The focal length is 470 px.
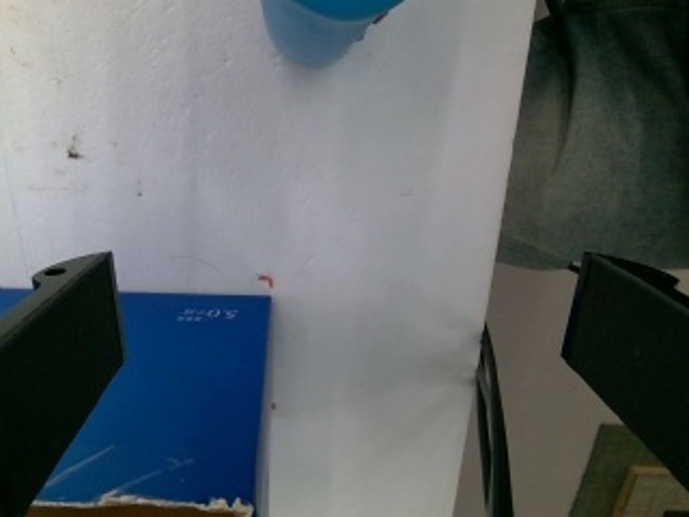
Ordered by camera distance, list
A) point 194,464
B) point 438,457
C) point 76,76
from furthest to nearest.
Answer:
1. point 438,457
2. point 76,76
3. point 194,464

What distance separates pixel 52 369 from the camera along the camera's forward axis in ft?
0.229

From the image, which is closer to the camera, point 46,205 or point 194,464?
point 194,464

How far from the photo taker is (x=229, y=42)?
0.808 feet

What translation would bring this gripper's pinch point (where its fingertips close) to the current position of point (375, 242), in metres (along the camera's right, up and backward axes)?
(0.019, 0.017, -0.177)

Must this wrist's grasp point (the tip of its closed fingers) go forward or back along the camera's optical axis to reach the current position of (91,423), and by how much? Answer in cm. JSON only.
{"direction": "forward", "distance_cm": 5.7}

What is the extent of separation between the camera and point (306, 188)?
0.904 feet

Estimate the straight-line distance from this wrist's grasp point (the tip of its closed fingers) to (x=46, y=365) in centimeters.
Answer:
6.5

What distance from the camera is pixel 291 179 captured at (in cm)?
27.3

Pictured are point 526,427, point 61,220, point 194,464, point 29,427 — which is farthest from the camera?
point 526,427

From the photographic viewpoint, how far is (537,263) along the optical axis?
1.373 feet

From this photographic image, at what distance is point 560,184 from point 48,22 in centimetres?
35.4

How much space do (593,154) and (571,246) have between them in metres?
0.075

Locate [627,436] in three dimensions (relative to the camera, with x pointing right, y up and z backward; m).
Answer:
(0.680, -0.430, -1.189)

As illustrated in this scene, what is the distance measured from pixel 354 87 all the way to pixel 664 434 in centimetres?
22.4

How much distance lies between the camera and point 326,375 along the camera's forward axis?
318mm

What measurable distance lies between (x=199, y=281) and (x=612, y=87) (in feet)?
1.093

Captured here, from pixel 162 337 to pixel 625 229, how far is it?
1.142 ft

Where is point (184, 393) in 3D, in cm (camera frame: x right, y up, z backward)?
(-6.9, -5.7, -19.3)

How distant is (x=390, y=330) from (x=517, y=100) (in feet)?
0.517

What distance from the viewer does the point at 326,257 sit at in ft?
0.953

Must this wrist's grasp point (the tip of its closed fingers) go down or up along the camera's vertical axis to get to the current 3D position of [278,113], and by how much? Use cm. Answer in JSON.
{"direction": "up", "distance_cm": 8.9}

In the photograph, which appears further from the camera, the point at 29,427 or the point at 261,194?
the point at 261,194

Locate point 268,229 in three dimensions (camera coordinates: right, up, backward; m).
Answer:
(-0.047, 0.018, -0.281)

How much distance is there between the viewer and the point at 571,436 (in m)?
1.170

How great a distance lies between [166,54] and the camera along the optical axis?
9.61 inches

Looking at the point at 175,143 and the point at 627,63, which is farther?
the point at 627,63
